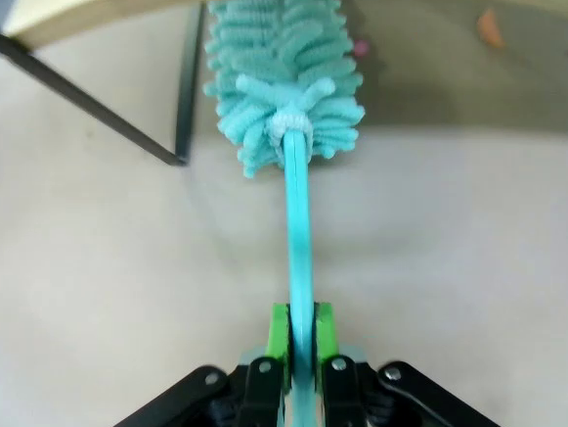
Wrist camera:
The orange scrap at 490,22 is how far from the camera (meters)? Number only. 0.229
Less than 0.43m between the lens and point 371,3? Yep.
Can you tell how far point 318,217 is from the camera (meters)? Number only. 0.226
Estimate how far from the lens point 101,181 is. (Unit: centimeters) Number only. 25.1
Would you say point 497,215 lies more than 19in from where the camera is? Nope.
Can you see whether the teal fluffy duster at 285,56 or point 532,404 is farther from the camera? point 532,404
